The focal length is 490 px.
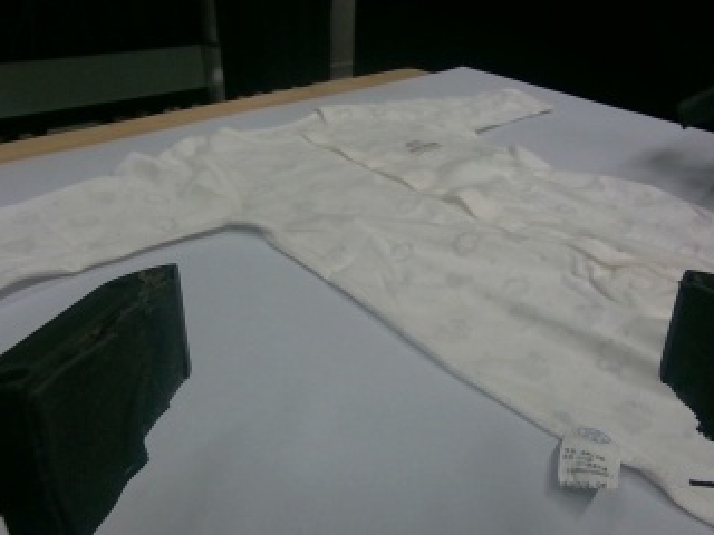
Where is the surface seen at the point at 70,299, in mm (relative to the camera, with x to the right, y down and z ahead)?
(-141, 16, 244)

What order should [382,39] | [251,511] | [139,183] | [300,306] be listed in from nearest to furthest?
[251,511] → [300,306] → [139,183] → [382,39]

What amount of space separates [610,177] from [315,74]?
2.339 m

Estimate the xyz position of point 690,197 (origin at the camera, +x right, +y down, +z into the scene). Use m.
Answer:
(0.276, -0.058, 0.385)

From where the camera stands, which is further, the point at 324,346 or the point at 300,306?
the point at 300,306

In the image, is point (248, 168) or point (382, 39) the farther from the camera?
point (382, 39)

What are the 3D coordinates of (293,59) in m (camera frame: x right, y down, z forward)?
(-0.307, -1.018, 2.374)

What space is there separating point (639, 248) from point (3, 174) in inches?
17.46

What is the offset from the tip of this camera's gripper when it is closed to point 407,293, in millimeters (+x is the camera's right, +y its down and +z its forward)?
(12, 6, 147)

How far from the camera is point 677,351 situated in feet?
0.272

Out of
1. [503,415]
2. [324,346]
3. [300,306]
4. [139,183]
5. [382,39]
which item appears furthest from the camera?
[382,39]

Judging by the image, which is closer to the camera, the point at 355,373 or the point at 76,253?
the point at 355,373

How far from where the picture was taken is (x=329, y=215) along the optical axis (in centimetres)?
32.4

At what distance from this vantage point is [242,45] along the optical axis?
2.161 m

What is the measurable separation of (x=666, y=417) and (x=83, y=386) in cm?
22.1

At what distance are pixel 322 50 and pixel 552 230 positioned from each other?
240.8cm

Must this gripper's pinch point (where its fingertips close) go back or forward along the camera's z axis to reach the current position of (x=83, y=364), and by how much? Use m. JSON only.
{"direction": "back", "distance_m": 0.052}

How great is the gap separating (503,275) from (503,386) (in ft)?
0.280

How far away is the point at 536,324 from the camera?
0.245 metres

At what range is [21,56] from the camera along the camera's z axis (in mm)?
1558

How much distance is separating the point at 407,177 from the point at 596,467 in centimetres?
25.2

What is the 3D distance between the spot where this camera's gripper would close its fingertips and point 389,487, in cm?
9.0

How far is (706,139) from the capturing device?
0.508 m

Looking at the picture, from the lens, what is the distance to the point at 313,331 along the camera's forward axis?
0.234 metres

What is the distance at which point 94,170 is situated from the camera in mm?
365

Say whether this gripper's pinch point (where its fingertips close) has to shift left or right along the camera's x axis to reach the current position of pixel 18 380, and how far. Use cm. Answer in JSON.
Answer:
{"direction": "left", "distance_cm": 5.3}

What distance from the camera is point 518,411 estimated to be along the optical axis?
20.0 cm
